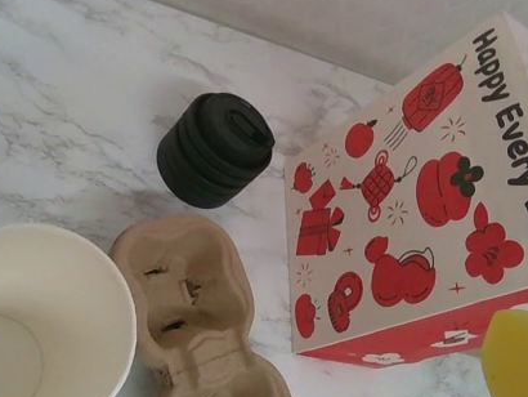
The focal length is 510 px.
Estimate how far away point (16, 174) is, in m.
0.40
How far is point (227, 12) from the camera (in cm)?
64.3
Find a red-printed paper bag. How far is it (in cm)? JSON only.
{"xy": [459, 203], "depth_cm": 36.1}
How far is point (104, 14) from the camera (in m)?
0.53
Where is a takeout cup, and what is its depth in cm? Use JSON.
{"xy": [50, 299], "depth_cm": 26.1}
